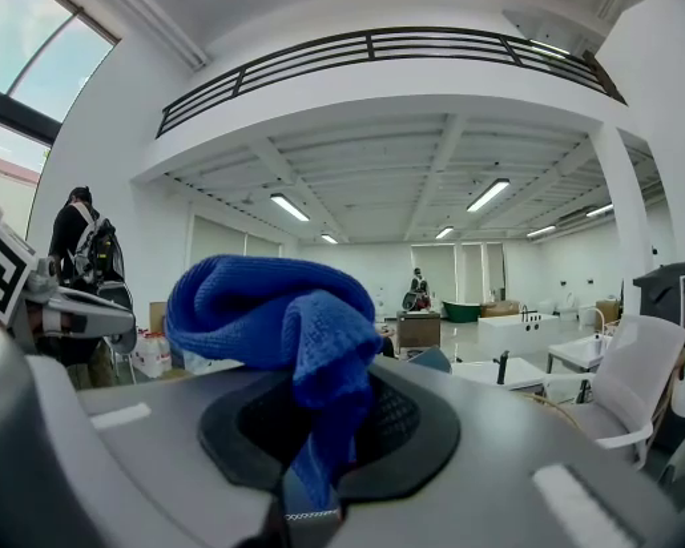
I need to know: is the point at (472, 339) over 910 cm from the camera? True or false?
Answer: False.
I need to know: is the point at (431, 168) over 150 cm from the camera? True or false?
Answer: True.
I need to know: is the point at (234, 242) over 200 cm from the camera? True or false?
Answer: True.
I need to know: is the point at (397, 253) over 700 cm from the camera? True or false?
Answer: False.
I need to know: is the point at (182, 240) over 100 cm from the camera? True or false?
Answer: True.
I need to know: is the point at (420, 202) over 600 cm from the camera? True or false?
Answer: False.
